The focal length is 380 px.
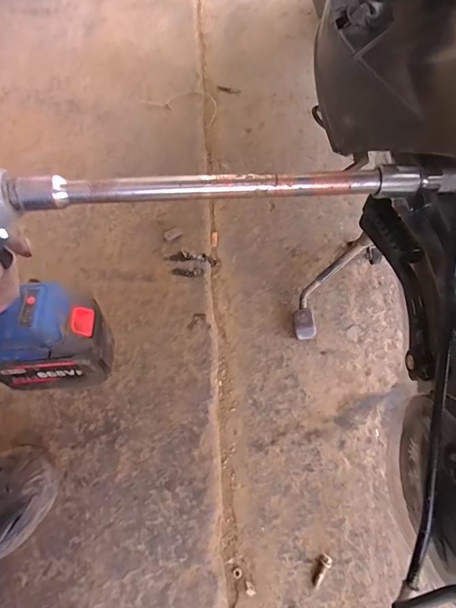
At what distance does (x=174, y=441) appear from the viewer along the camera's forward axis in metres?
0.532

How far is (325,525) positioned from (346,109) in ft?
1.614

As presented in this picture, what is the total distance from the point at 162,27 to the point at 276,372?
0.938m

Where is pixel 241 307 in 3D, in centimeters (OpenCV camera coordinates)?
(2.5, 0.6, 64.7)

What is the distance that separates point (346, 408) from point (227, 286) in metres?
0.280

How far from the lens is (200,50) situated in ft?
3.131

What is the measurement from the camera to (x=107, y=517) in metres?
0.494

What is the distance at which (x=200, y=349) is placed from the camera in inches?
23.21

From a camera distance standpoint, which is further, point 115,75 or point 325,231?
point 115,75

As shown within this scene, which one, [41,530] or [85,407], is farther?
[85,407]

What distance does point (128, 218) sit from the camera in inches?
28.31

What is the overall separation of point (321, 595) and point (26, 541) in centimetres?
37.2

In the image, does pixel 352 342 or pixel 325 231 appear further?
pixel 325 231

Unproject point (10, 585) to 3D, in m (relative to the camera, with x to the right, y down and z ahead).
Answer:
(-0.258, 0.336, 0.466)

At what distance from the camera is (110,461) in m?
0.522

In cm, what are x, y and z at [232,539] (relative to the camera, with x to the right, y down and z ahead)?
(0.6, 30.8, 49.9)

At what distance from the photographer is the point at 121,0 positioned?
105.6 cm

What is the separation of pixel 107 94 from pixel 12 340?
742 millimetres

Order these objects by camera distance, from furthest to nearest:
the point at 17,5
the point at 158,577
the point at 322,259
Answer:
the point at 17,5
the point at 322,259
the point at 158,577

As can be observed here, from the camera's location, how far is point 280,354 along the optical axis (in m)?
0.606

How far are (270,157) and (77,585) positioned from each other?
775mm

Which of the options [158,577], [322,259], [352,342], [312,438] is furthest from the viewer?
[322,259]

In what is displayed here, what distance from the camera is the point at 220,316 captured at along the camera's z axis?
639mm
